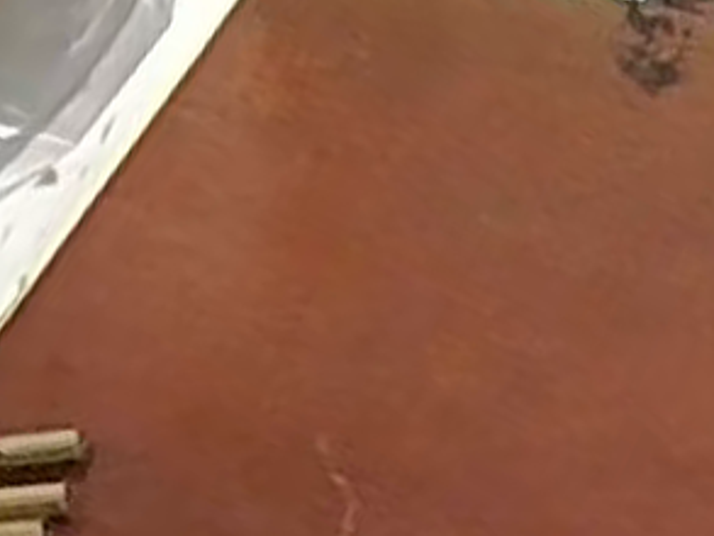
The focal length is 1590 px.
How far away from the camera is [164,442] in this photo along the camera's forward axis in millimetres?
371

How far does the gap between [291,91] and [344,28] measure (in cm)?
2.6

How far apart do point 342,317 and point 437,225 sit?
0.122 feet

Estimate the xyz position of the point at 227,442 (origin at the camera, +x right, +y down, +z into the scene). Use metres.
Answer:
(-0.029, 0.040, 0.370)

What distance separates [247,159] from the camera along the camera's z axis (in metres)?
0.426

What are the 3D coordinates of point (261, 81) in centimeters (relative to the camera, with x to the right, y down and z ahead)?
(-2.5, -5.1, 44.1)

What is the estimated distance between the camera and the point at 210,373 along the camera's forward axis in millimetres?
382

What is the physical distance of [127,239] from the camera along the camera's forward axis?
1.338 feet

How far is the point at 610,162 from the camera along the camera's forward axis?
16.33 inches

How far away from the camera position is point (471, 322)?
389 millimetres

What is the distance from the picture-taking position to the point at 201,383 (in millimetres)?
380

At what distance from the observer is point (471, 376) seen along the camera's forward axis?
0.379 m

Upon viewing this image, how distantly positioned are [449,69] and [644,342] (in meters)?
0.103

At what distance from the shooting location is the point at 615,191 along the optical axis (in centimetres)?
40.8

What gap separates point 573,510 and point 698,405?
0.135ft

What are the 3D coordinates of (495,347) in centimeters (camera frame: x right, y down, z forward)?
(3.3, 1.9, 38.4)

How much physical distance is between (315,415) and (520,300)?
5.9 centimetres

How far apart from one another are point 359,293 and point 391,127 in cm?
5.5
